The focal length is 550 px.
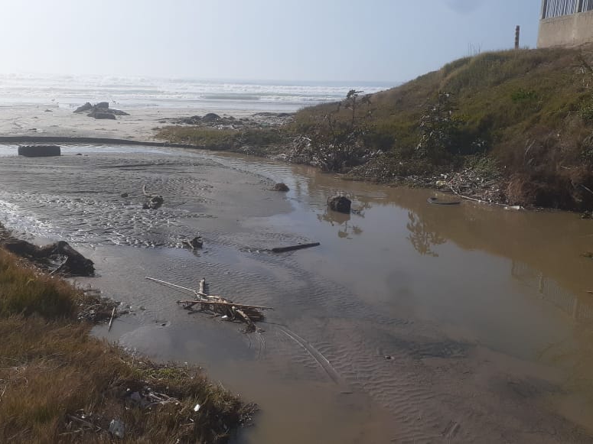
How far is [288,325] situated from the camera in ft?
24.2

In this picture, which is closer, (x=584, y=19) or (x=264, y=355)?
(x=264, y=355)

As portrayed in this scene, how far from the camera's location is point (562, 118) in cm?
1688

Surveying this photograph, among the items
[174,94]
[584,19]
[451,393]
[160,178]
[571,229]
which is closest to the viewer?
[451,393]

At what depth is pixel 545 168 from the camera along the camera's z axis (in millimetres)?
15169

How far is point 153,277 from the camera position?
28.7 feet

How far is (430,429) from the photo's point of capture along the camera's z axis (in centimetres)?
536

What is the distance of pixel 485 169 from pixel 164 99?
175ft

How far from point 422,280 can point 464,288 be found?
68cm

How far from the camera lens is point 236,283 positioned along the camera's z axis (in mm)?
8752

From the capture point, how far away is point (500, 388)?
6.17 meters

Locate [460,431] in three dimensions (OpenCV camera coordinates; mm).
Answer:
(1544, 1985, 5372)

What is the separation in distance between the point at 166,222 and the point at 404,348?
677 cm

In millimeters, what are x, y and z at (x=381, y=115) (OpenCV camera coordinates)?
(3941, -4968, 26231)

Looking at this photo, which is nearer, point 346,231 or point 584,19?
point 346,231

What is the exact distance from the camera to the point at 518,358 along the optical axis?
22.6 feet

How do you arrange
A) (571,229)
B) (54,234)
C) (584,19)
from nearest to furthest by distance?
1. (54,234)
2. (571,229)
3. (584,19)

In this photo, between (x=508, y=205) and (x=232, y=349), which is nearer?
(x=232, y=349)

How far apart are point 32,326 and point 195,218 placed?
6.73 meters

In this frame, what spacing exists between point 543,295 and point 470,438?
4.58 m

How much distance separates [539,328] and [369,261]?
321 centimetres

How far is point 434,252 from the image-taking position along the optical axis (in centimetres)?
1124

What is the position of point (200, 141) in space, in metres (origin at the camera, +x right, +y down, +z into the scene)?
(-4.46, -3.74, 25.58)
